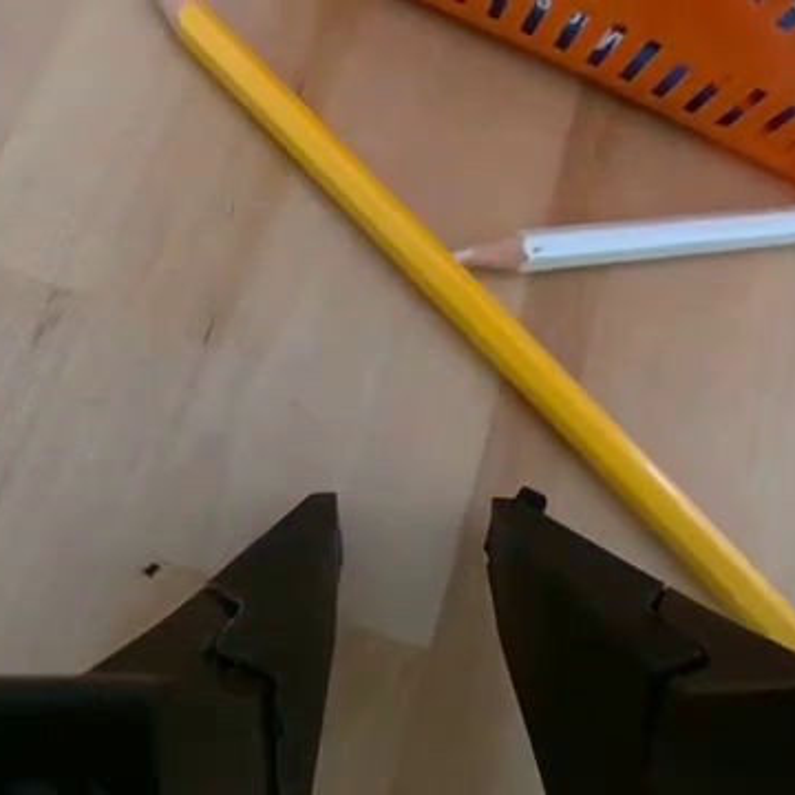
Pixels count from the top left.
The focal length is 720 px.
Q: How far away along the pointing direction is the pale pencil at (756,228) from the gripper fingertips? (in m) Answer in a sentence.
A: The forward offset of the pale pencil at (756,228) from the gripper's fingertips along the gripper's axis is 0.037 metres.
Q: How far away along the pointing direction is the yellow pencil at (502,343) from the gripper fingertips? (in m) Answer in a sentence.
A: The forward offset of the yellow pencil at (502,343) from the gripper's fingertips along the gripper's axis is 0.014 metres.
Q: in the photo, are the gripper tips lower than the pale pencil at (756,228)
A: Yes.
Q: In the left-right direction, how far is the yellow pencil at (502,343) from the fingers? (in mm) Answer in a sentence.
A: The lateral move that lines the hand up with the yellow pencil at (502,343) is 12 millimetres right.
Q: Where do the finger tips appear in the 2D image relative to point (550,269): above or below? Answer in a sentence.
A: In the 2D image, the finger tips are below point (550,269).
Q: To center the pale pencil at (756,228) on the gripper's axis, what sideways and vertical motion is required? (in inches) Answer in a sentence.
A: Aligning the claw with the pale pencil at (756,228) in gripper coordinates takes 2.5 inches right and 1.6 inches up.
